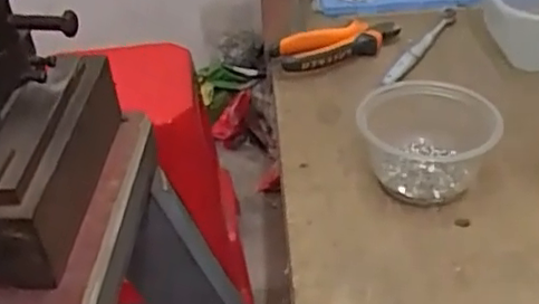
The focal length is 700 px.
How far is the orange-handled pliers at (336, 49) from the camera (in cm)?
76.5
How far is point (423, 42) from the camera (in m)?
0.76
